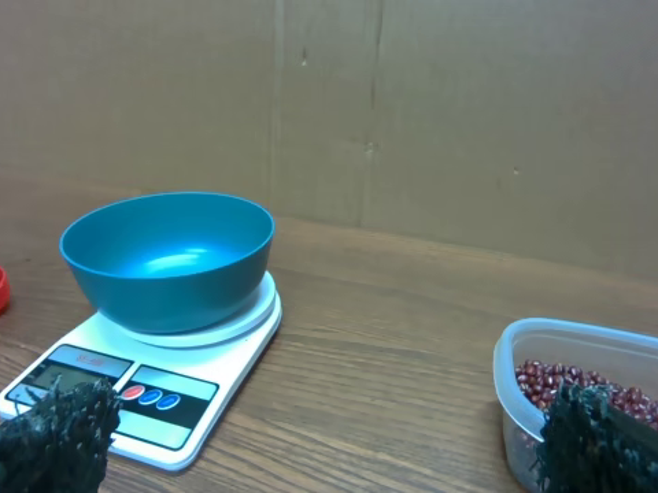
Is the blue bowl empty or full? The blue bowl looks empty.
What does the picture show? A blue bowl sits on a white digital scale on a wooden table, with a clear plastic container of dark red beans to the right and dark gripper fingers at the bottom edge.
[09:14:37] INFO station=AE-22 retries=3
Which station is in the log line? AE-22
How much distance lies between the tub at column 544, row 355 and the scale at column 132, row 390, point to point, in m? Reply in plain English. The straight-line distance between the tub at column 544, row 355 and the scale at column 132, row 390 is 0.300 m.
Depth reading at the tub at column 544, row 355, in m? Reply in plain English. In camera coordinates, the tub at column 544, row 355 has a depth of 0.324 m.
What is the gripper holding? Nothing that can be seen
